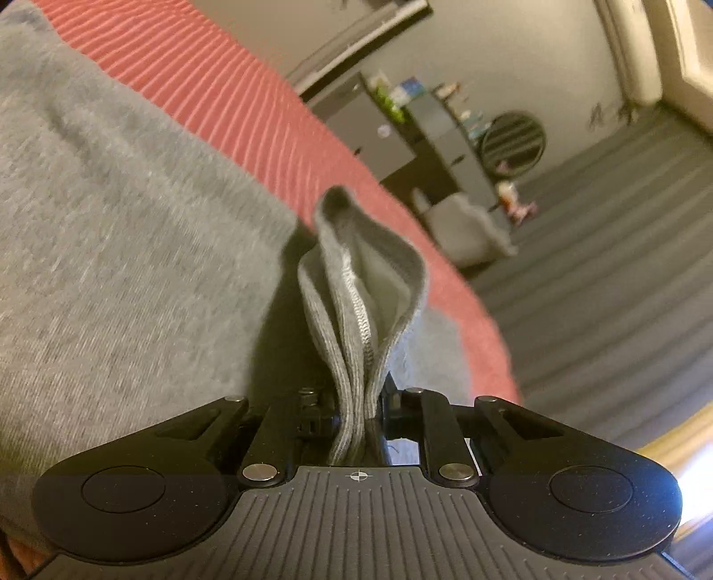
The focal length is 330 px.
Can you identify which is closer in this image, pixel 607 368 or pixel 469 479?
pixel 469 479

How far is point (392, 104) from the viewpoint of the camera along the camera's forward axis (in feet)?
4.515

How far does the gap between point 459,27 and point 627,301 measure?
5.048 ft

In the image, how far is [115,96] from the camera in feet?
0.487

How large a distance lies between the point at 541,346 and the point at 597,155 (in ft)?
4.451

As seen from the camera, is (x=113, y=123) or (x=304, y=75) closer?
(x=113, y=123)

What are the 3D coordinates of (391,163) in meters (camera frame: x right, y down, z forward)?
(0.143, -0.597, 1.419)

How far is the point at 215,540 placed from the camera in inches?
1.64

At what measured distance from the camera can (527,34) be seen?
117.4cm

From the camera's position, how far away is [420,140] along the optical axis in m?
1.394

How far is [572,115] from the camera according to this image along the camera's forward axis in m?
1.523

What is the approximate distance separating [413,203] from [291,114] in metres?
1.241

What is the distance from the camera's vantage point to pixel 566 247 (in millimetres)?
1486

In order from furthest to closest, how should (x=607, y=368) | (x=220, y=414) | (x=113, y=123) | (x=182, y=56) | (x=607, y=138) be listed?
(x=607, y=138), (x=607, y=368), (x=182, y=56), (x=113, y=123), (x=220, y=414)

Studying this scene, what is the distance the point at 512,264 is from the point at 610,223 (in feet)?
2.041

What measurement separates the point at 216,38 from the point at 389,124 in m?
1.060

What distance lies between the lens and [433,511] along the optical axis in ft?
0.167

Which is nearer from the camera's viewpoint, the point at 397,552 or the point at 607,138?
the point at 397,552

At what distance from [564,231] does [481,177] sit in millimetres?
558

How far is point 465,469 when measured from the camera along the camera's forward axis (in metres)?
0.062

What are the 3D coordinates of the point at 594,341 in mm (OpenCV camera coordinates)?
(1037, 204, 1193)

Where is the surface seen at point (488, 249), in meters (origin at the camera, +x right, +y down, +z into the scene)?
(0.603, -0.217, 1.476)

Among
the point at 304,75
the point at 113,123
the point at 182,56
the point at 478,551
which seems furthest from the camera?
the point at 304,75
